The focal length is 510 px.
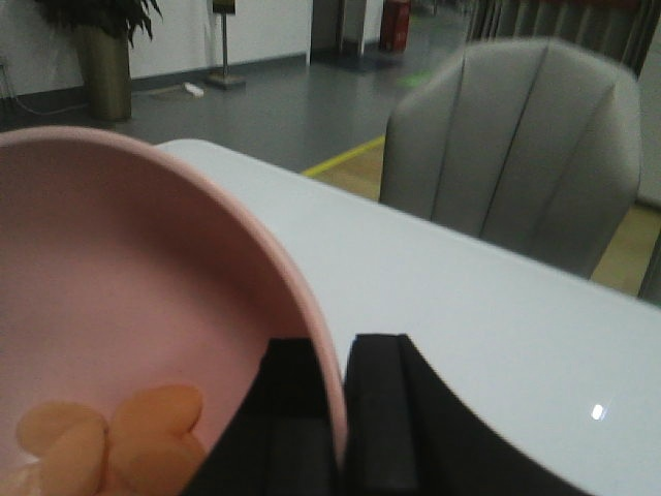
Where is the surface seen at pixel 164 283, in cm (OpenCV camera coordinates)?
(-4.6, 1.4, 14.4)

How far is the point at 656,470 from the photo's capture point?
367mm

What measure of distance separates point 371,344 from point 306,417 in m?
0.02

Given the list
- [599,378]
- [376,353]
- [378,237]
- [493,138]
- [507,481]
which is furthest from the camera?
[493,138]

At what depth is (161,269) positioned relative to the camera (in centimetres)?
14.2

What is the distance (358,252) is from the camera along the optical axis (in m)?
0.58

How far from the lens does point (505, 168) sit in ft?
3.36

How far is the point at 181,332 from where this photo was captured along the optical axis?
0.15m

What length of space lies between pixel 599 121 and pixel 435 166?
300 millimetres

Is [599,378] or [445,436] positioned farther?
[599,378]

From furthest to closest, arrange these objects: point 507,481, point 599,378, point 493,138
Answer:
point 493,138, point 599,378, point 507,481

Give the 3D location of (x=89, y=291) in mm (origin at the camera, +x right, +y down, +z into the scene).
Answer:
(-67, 16, 143)

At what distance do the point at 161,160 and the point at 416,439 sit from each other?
7.3 cm

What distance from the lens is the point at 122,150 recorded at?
4.22 inches

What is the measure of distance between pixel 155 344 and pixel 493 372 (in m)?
0.36

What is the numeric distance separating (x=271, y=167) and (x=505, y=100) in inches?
20.40

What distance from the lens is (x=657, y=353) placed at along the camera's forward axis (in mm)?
480

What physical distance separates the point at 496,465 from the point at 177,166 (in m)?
0.08

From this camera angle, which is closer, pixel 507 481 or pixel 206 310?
pixel 507 481

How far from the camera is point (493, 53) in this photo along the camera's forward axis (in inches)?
39.01

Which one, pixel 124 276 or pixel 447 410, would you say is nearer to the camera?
pixel 447 410

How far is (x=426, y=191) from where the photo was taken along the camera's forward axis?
3.492ft

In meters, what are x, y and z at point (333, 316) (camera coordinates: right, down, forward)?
(0.005, 0.077, 0.481)
